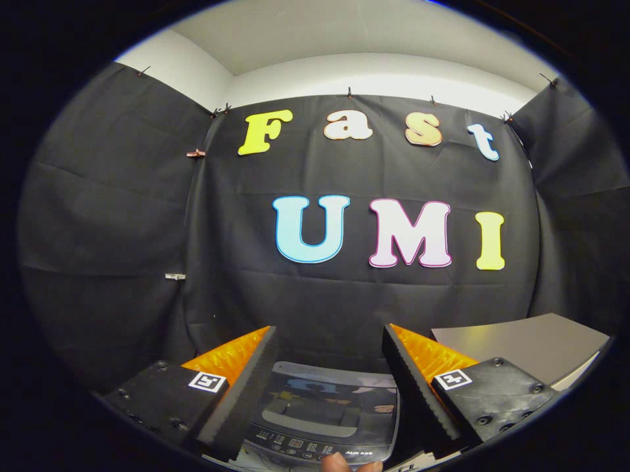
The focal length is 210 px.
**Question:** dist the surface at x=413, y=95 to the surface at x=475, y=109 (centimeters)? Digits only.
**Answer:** 33

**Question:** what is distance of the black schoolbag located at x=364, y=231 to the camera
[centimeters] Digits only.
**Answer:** No black schoolbag in view.

